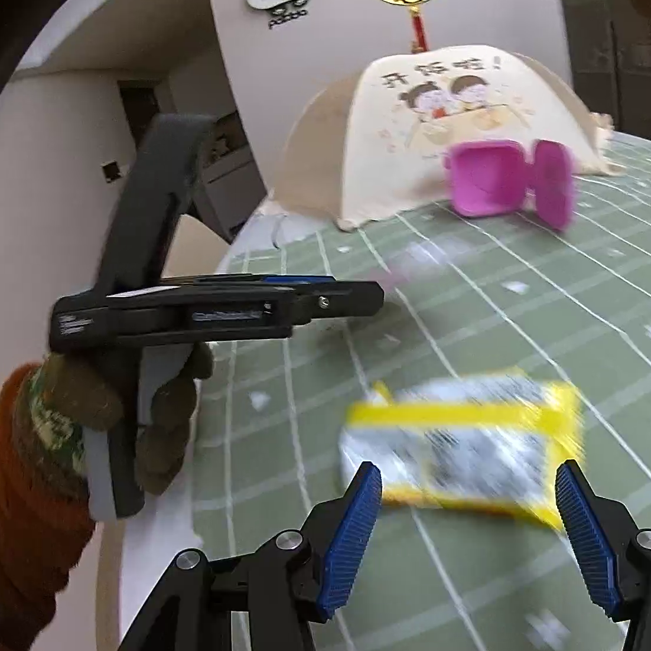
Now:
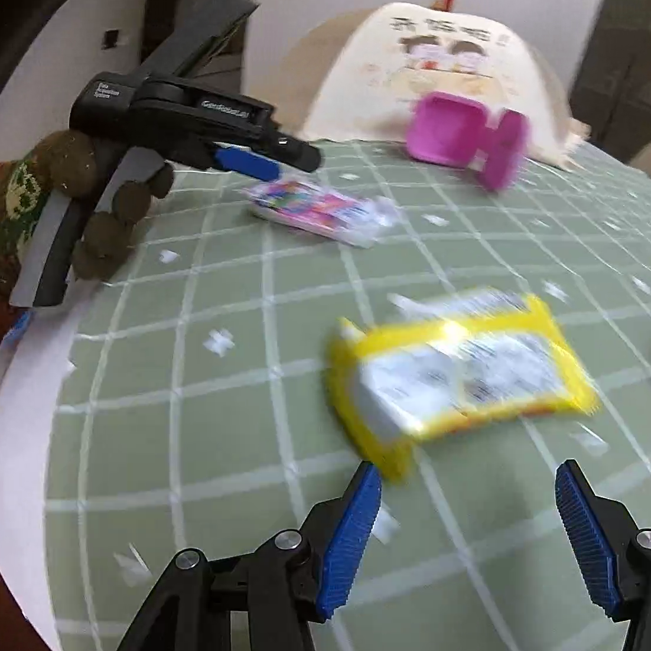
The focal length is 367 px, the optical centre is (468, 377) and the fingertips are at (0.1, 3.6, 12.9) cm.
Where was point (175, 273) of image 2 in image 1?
[272, 418]
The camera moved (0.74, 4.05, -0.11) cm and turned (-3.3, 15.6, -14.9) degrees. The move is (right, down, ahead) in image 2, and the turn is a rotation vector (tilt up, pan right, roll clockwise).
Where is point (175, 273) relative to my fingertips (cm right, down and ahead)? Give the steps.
In image 1: (272, 418)
Lens distortion: too large to triangulate
Depth by eye ≈ 16.6 cm
Right of the camera ≈ -18.2 cm
Down from the camera ≈ -6.5 cm
From the fingertips = (right, down, depth) − fingertips = (-18.2, -6.5, 16.6) − (0.1, 3.6, 12.9) = (-18.3, -10.1, 3.7) cm
Between the fingers? no
